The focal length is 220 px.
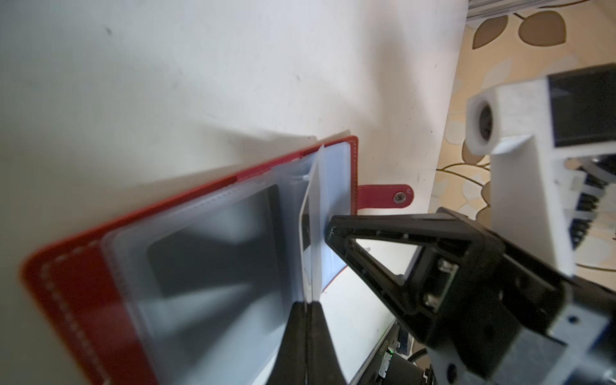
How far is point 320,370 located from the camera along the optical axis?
6.0 centimetres

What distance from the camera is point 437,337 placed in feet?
0.39

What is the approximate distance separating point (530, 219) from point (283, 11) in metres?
0.15

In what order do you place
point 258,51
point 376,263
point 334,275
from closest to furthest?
1. point 258,51
2. point 376,263
3. point 334,275

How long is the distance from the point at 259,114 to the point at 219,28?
2.8cm

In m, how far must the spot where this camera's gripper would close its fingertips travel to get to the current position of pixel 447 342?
0.08

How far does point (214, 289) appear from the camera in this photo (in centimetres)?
8.2

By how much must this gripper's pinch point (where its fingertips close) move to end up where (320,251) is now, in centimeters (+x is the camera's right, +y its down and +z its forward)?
(0.9, -1.3, 4.8)

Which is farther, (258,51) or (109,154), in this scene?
(258,51)

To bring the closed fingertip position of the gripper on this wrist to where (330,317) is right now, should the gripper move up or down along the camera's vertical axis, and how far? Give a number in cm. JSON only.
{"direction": "down", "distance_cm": 5.6}

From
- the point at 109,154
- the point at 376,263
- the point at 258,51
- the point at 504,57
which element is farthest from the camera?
the point at 504,57

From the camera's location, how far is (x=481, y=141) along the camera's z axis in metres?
0.12

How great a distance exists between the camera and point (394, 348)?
416 mm

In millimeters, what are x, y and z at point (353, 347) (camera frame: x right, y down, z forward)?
(55, 176, 258)

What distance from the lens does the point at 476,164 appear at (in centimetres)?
56.5

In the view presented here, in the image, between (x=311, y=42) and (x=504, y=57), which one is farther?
(x=504, y=57)

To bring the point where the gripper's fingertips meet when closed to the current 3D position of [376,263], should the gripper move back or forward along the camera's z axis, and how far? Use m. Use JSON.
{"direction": "forward", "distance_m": 0.053}

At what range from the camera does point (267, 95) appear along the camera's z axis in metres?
0.09

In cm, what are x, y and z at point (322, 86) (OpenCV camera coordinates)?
(0.8, -5.4, 11.7)

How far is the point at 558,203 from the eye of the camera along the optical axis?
9.9 centimetres

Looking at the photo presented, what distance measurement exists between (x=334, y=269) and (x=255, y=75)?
144mm

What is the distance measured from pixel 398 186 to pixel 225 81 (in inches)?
5.81

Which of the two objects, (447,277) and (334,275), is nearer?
(447,277)

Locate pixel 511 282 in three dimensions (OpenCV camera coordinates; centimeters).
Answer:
(9.9, 4.1, 10.4)

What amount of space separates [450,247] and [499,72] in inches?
26.39

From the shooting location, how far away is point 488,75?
1.840 feet

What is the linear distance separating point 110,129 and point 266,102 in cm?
5.2
